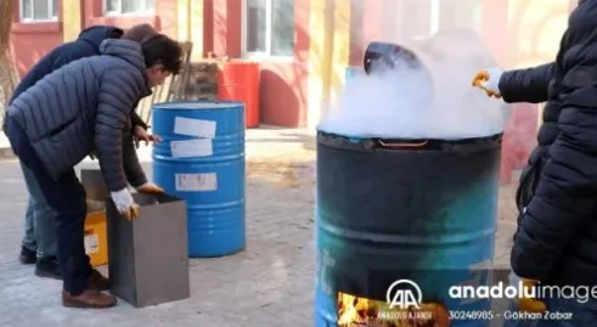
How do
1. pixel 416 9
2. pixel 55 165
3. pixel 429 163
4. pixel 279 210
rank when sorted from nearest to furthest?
pixel 429 163
pixel 55 165
pixel 279 210
pixel 416 9

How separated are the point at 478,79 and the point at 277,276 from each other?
2.71 meters

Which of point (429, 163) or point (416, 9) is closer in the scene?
point (429, 163)

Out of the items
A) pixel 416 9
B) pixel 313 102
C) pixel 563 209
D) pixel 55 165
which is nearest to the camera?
pixel 563 209

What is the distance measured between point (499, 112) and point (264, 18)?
9.83 meters

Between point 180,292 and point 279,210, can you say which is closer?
point 180,292

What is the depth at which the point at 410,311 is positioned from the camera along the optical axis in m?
2.85

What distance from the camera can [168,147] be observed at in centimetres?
560

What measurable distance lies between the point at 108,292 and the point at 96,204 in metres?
0.70

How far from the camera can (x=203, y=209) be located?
224 inches

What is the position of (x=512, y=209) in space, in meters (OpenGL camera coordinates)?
(1.80, -0.39, -7.02)

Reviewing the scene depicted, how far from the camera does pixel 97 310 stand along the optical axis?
470cm

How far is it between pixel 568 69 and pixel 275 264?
145 inches

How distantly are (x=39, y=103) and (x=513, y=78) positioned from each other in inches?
104

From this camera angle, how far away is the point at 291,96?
12.3 metres

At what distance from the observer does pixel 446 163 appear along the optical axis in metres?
2.78

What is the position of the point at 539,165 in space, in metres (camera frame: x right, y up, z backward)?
(0.67, -0.01, -2.33)

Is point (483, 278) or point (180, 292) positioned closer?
point (483, 278)

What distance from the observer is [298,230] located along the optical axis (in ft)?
21.5

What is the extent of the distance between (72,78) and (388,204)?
90.7 inches

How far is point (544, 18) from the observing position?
7653 millimetres

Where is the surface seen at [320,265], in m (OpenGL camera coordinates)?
(0.08, -0.38, -3.05)

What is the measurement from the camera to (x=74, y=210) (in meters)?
4.67
